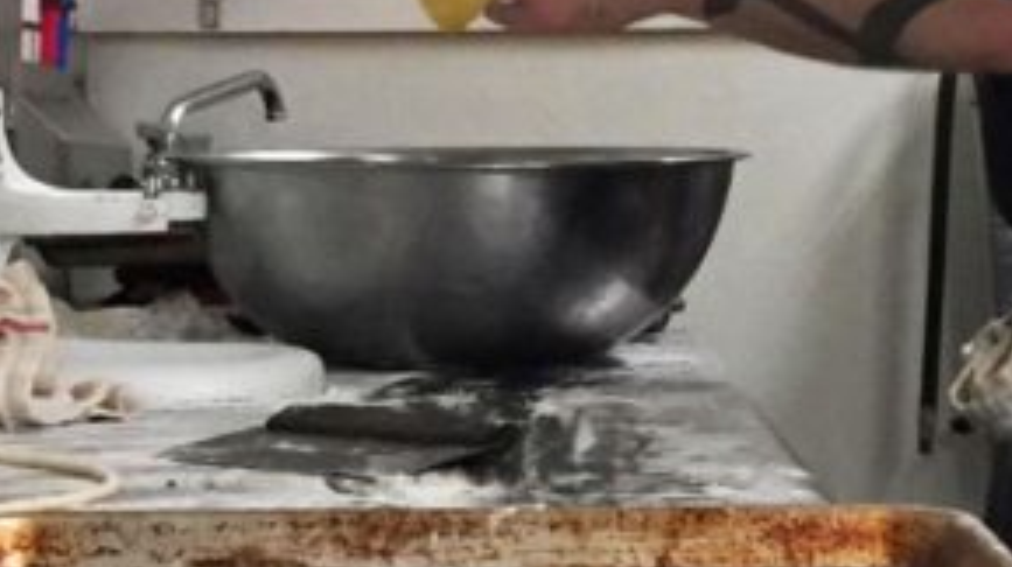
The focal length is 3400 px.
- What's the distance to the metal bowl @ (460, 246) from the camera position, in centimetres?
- Roughly 200.5 centimetres.
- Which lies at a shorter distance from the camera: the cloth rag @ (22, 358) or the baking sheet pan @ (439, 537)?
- I'd say the baking sheet pan.
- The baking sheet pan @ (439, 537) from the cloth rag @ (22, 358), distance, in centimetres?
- Around 41.4 centimetres.
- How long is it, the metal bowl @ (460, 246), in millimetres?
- Maybe 298 millimetres.
